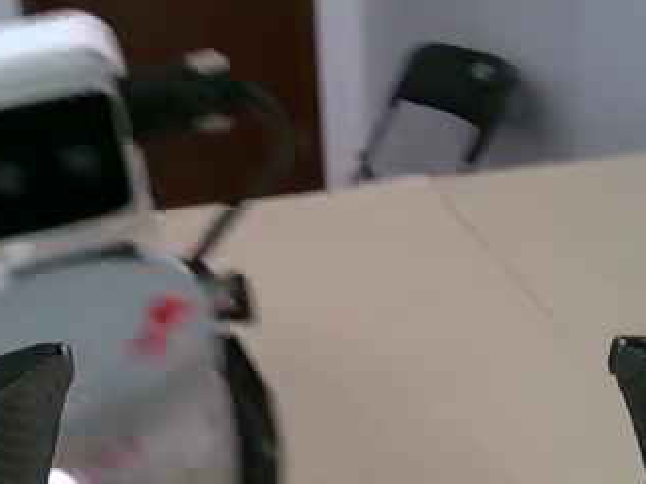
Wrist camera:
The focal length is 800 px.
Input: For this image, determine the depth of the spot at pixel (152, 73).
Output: about 19.8 cm
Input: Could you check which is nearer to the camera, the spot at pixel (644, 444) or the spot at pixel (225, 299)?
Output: the spot at pixel (644, 444)
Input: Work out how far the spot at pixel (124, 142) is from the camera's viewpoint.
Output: about 18.3 cm
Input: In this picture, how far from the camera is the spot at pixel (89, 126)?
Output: about 17.8 cm
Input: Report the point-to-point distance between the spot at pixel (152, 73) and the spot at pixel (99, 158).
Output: about 2.8 cm
